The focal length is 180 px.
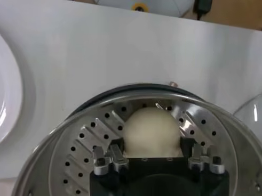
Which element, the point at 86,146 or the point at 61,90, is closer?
the point at 86,146

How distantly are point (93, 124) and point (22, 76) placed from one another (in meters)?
0.23

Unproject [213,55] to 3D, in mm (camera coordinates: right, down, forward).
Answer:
(184, -95, 377)

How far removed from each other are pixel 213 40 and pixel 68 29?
0.30m

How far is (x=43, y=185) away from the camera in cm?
24.6

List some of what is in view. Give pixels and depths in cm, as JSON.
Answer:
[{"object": "baozi", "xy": [151, 131], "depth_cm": 22.8}]

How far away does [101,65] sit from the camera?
0.38m

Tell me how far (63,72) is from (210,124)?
0.993 feet

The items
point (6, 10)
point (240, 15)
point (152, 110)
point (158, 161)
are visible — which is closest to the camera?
point (158, 161)

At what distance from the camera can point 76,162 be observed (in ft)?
0.84

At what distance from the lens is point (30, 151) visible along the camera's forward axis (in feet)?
1.33

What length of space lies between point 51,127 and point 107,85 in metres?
0.16

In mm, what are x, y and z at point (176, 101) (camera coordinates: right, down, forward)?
(63, 5, 237)

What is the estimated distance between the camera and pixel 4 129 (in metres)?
0.38

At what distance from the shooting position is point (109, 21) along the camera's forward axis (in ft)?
1.20

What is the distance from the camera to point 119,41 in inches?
14.59

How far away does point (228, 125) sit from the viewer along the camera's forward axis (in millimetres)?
230

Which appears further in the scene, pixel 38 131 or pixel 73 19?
pixel 38 131
